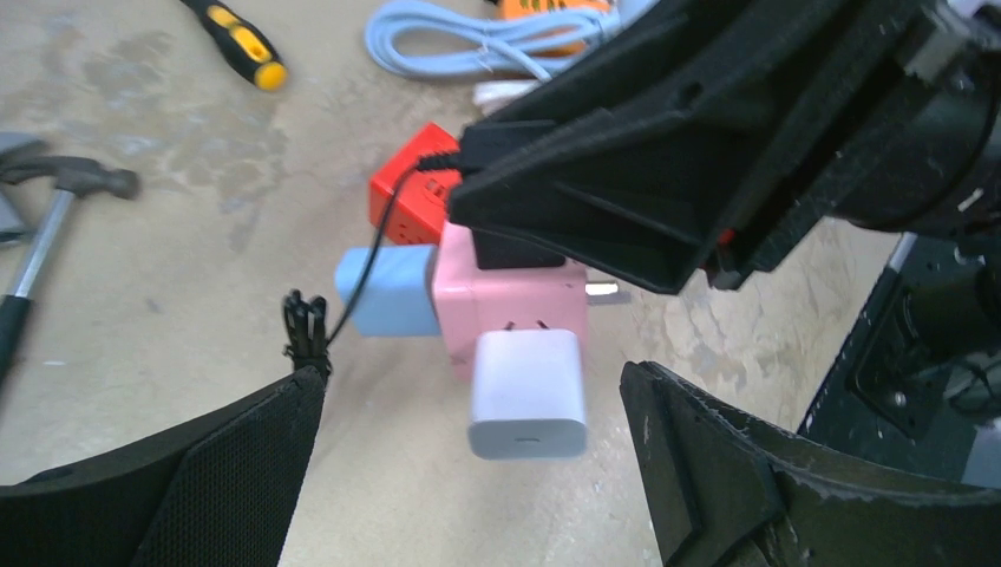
Answer up or down. In the frame, which way is the white charger from the blue adapter? Answer: down
Does the width of the white charger exceed 2 cm? Answer: yes
